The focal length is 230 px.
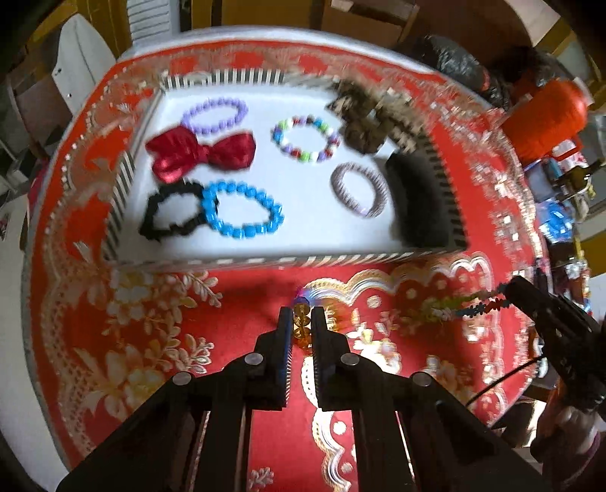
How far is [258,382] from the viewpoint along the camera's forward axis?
7.2cm

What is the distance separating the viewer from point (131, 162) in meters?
0.157

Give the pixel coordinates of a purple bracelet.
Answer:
[214, 115]

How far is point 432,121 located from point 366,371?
42.9cm

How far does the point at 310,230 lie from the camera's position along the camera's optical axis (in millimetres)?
203

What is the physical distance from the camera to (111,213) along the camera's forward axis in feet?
0.437

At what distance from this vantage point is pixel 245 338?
168 mm

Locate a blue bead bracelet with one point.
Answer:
(242, 209)

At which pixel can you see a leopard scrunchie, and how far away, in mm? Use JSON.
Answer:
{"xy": [364, 117], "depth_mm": 239}

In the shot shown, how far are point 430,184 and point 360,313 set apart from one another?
154 mm

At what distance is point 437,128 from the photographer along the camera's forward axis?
0.317m

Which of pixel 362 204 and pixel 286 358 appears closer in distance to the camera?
pixel 286 358

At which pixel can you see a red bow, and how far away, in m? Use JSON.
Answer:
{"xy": [201, 151], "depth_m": 0.179}

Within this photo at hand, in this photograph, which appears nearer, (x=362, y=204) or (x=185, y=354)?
(x=185, y=354)

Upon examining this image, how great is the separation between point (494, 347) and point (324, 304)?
262 millimetres

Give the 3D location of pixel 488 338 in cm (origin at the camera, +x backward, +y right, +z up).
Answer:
(-22.1, 24.4, -11.2)

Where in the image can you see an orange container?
[545,117]

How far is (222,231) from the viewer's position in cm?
17.7

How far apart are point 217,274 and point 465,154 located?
436 mm

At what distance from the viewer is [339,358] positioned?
8.1cm

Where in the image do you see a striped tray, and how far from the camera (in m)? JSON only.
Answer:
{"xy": [341, 260], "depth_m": 0.173}

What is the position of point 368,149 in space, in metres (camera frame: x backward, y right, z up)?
(-0.231, 0.071, 0.116)

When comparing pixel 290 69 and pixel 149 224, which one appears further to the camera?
pixel 290 69
